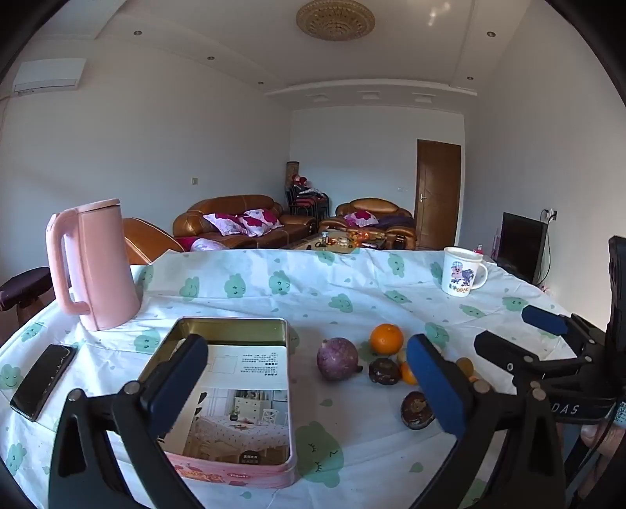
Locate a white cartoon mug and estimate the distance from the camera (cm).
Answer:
(463,276), 44.5 cm

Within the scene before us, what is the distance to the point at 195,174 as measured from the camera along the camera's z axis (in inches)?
104.06

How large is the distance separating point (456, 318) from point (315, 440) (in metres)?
0.341

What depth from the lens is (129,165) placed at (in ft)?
5.834

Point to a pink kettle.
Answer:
[92, 266]

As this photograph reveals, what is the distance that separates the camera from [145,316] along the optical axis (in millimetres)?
344

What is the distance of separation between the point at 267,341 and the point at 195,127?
3.158m

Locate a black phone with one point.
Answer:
(43, 379)

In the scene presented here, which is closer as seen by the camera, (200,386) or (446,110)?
(200,386)

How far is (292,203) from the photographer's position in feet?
14.266

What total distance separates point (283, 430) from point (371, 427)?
8.4 cm

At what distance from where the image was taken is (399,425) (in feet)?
0.608

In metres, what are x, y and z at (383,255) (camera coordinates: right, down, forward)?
(0.187, -0.031, 0.559)

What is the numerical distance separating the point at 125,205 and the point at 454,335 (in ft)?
8.756

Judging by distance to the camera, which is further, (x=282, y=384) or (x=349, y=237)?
(x=349, y=237)

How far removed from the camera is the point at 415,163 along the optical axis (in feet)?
12.446

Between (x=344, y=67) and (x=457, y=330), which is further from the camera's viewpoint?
(x=344, y=67)

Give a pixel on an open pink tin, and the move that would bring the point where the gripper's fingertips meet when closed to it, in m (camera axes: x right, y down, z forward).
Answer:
[234,395], offset (-0.076, 0.101, 0.091)

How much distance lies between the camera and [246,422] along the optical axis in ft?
0.625

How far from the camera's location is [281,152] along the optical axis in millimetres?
4327

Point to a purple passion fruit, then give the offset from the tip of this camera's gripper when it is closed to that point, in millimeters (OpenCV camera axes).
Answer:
[337, 359], offset (33, 61, 106)

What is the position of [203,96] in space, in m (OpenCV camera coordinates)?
(-1.381, -2.300, 2.372)
